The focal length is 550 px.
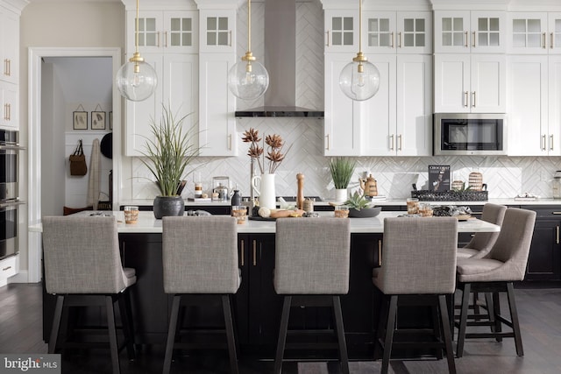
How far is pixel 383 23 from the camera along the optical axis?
5898mm

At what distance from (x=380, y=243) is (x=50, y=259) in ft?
6.55

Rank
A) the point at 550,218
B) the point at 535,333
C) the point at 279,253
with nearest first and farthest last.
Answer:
the point at 279,253
the point at 535,333
the point at 550,218

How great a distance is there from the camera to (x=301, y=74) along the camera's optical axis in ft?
20.4

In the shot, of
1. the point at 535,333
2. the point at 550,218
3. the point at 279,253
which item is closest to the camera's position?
the point at 279,253

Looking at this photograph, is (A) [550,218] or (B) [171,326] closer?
(B) [171,326]

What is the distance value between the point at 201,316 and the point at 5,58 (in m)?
3.90

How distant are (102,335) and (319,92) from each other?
3.71 metres

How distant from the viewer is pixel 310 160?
20.6ft

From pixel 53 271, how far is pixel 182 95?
3.15 m

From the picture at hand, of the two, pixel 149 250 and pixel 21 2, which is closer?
pixel 149 250

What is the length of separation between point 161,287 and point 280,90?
302 centimetres

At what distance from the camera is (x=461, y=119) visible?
19.2ft

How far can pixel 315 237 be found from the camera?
301cm

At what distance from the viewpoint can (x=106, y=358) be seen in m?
3.52

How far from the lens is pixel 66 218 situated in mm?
3094

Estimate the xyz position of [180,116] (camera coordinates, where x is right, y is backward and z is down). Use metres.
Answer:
(-1.08, -5.89, -0.76)

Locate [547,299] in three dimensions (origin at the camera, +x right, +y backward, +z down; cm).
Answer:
(253, -518, 107)

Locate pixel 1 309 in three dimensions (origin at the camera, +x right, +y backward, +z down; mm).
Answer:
(-2431, -4758, 1069)

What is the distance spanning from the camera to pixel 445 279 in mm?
3113

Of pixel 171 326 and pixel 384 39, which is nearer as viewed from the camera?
pixel 171 326

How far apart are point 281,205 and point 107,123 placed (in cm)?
510

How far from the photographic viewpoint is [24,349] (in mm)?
3672
